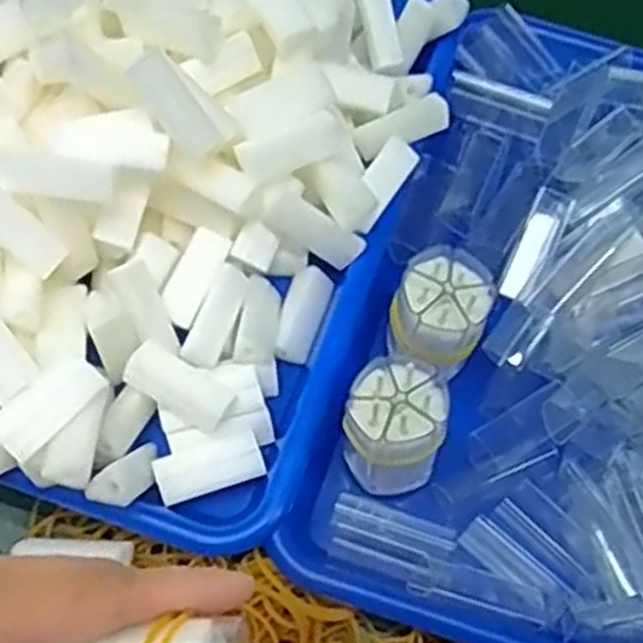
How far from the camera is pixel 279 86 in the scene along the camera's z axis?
1.291 ft

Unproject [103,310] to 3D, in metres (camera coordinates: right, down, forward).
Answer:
(-0.092, -0.004, 0.367)

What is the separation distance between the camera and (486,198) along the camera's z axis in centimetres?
43.3

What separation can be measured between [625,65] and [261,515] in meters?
0.30

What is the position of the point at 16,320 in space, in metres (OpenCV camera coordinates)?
(-0.125, 0.000, 0.356)

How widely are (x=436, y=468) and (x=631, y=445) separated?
0.09 m

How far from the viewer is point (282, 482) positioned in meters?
0.36

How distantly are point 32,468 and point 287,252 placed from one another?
0.15 m

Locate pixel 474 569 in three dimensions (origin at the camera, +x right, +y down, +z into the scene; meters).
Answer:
(0.065, 0.105, 0.355)

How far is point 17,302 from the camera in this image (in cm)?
35.7

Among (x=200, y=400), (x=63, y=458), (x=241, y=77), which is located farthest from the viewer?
(x=241, y=77)

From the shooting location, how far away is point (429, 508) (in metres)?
0.37

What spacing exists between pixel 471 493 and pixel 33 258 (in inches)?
8.29

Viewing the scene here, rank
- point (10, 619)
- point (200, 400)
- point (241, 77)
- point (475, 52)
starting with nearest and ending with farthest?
point (10, 619), point (200, 400), point (241, 77), point (475, 52)

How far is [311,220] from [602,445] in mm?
166

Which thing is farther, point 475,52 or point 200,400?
point 475,52

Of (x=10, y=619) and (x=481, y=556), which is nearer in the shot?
(x=10, y=619)

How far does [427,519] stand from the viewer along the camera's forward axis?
368 millimetres

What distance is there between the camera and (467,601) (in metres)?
0.35

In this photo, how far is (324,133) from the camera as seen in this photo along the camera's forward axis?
0.39 meters

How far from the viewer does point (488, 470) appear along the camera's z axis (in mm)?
376

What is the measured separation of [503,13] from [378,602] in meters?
0.32

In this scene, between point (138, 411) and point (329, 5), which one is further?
point (329, 5)
